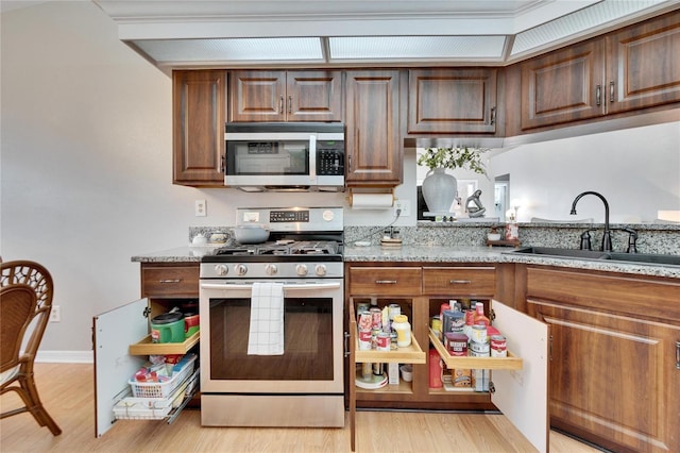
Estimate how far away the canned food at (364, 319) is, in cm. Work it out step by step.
Endpoints: (365, 311), (365, 331)
Actual span ≈ 10.3 cm
Span in the image = 331 - 311 = 20 px
Focal length ≈ 280 px
Distance = focal length * actual span / span in the image = 280 * 10.3 / 20 = 144.2 cm
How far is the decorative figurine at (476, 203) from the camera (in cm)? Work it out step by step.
Endpoints: (476, 190), (476, 217)
Actual span ≈ 22.4 cm
Span in the image = 217 - 190 = 27 px
Distance = focal length * actual span / span in the image = 280 * 22.4 / 27 = 232.3 cm
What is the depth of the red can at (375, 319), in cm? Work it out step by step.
Endpoints: (374, 306), (378, 330)
Actual span ≈ 12.1 cm
Span in the image = sqrt((378 - 374)^2 + (330 - 306)^2) = 24 px
Distance = focal length * actual span / span in the image = 280 * 12.1 / 24 = 141.2 cm
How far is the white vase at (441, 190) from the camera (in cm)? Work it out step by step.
Endpoints: (439, 167), (439, 213)
Actual span ≈ 33.9 cm
Span in the image = 213 - 167 = 46 px
Distance = focal length * actual span / span in the image = 280 * 33.9 / 46 = 206.3 cm
